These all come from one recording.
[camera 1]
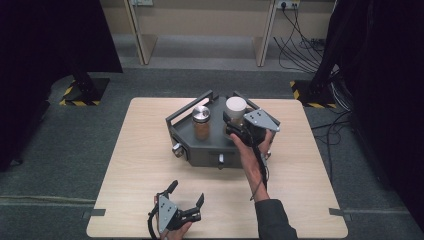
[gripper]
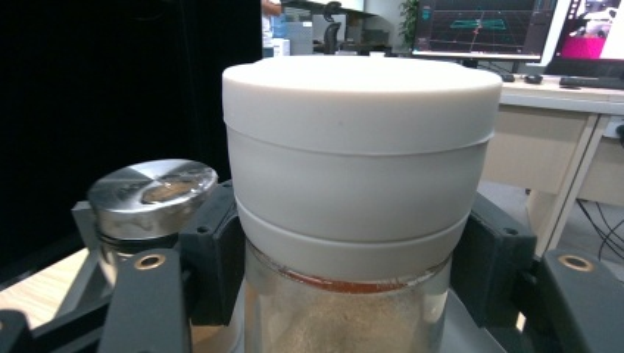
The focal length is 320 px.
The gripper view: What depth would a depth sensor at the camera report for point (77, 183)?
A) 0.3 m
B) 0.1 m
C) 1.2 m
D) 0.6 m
C)
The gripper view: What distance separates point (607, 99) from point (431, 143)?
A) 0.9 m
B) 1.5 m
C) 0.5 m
B)
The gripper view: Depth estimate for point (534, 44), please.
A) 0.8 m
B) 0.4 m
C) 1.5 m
C)
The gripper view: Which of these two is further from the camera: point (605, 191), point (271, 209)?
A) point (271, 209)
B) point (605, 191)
B)
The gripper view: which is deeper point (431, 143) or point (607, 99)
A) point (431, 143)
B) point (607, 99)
B)
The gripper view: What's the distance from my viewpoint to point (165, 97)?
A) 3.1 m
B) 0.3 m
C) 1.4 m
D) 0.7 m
C)
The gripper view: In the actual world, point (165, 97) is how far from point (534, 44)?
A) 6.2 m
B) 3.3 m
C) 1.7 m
C)
